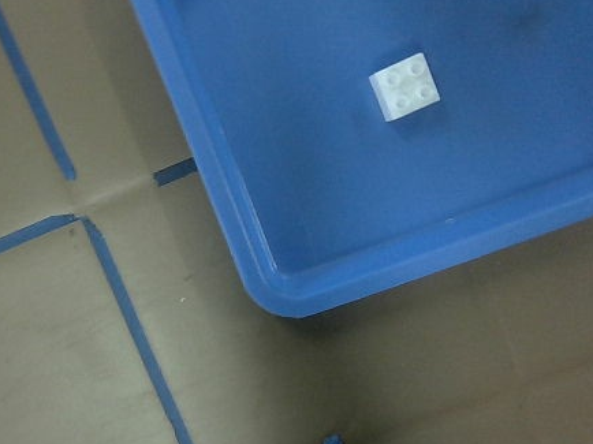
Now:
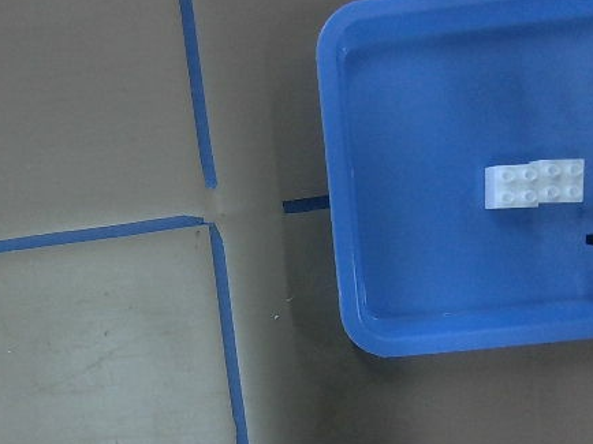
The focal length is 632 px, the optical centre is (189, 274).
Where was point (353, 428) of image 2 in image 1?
[295, 396]
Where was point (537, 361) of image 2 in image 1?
[476, 276]
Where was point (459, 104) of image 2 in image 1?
[318, 11]
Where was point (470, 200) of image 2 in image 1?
[363, 118]
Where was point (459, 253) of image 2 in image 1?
[361, 179]
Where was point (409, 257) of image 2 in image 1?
[306, 198]
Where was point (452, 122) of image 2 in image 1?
[316, 33]
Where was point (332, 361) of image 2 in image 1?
[254, 331]
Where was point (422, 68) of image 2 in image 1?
out of view
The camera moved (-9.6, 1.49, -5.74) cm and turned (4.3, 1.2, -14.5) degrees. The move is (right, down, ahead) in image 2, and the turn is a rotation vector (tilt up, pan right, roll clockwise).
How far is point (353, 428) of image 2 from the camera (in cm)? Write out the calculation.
Same point in image 1: (295, 396)
Lens distortion: small
With the camera's turn undone = (295, 396) rotated by (-4.3, -1.2, 14.5) degrees = (243, 467)
Shift in x = 243 - 353 = -110 px
Pixels from centre = 243 - 189 = 54 px
Depth = (focal length * move right - pixels from centre * move ahead) / shift = (632 * (-9.6) - 54 * (-5.74)) / (-110) = (-6067.2 - (-309.96)) / (-110) = -5757.24 / (-110) = 52.3 cm
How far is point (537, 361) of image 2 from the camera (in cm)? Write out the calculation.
Same point in image 1: (476, 276)
Lens distortion: small
With the camera's turn undone = (476, 276) rotated by (-4.3, -1.2, 14.5) degrees = (447, 393)
Shift in x = 447 - 537 = -90 px
Pixels from centre = 447 - 189 = 258 px
Depth = (focal length * move right - pixels from centre * move ahead) / shift = (632 * (-9.6) - 258 * (-5.74)) / (-90) = (-6067.2 - (-1480.92)) / (-90) = -4586.28 / (-90) = 51.0 cm
